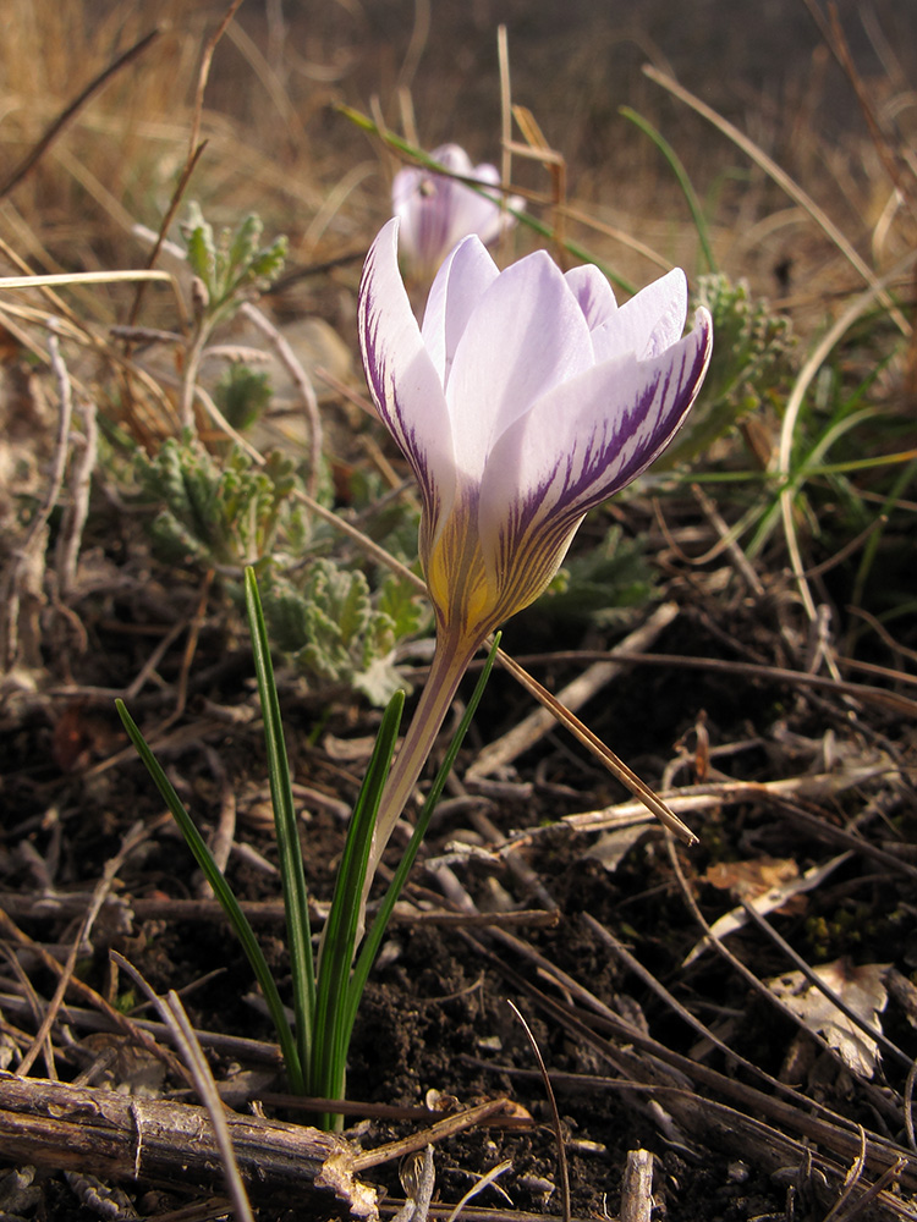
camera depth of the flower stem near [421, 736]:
176 mm
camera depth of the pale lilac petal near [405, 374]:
155 mm
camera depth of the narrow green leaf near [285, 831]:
183 mm
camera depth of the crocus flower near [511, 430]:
154 mm
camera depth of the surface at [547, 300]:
155 mm
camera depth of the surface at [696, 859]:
246 mm
